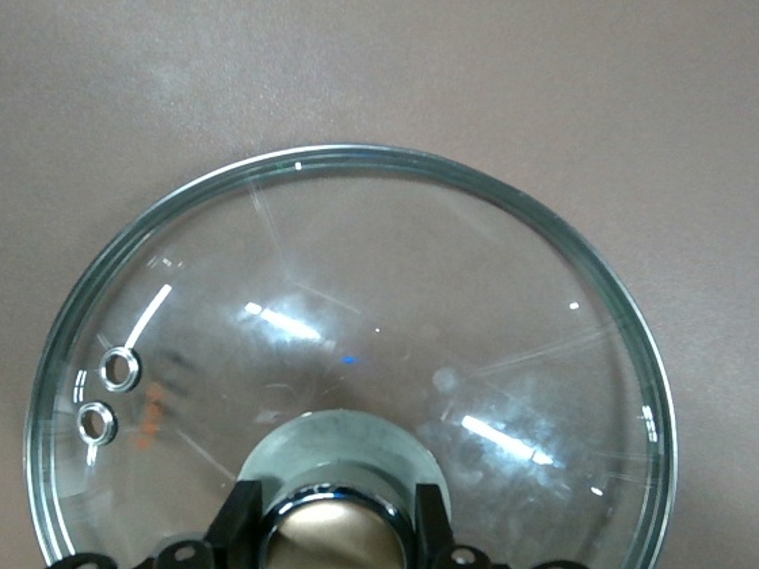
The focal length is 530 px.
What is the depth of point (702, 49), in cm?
18.6
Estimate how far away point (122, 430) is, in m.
0.20
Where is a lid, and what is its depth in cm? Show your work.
Pixel: (385, 283)
Opposite edges: (47, 345), (666, 382)
Span in pixels = sqrt((666 - 47)**2 + (382 - 345)**2) = 620 px
True span ~ 22.7 cm
Distance from the camera = focal length * true span / span in pixels = 530 * 22.7 / 620 = 19.4 cm
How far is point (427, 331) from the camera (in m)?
0.19
